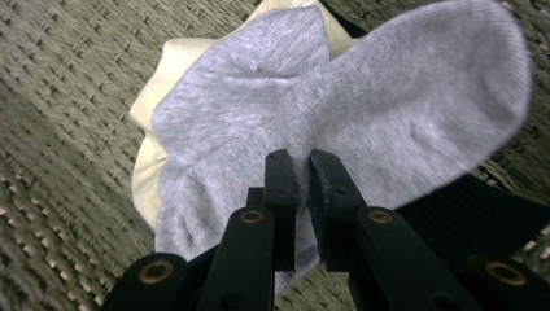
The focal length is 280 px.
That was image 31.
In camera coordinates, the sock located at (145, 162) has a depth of 16.7 cm.
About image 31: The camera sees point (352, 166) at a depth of 10.0 cm.
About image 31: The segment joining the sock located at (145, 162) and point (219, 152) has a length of 8.0 cm.
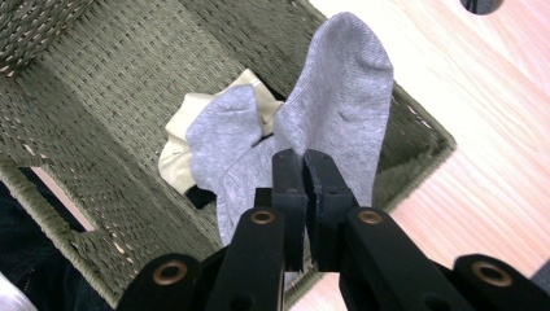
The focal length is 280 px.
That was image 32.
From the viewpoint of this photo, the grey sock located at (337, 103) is 16.2 cm away.
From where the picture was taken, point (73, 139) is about 32.8 cm away.
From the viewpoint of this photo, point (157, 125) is 32.2 cm away.
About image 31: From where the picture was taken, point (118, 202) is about 18.4 cm away.
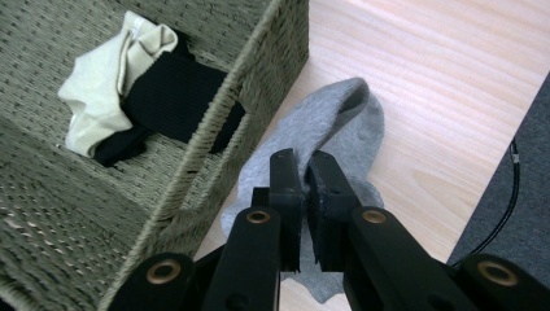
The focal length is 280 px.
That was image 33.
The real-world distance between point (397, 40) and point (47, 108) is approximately 36.4 cm.
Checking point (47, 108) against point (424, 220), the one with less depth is point (424, 220).
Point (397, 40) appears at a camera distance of 25.6 cm.
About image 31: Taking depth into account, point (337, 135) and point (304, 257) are 5.1 cm apart.
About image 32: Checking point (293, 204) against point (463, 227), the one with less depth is point (293, 204).
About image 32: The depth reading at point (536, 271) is 29.7 cm.
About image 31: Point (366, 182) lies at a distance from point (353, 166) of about 0.7 cm.
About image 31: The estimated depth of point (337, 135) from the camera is 9.8 cm.
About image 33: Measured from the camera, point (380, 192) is 24.8 cm away.
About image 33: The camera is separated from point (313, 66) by 26.5 cm.
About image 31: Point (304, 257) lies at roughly 11.2 cm from the camera.
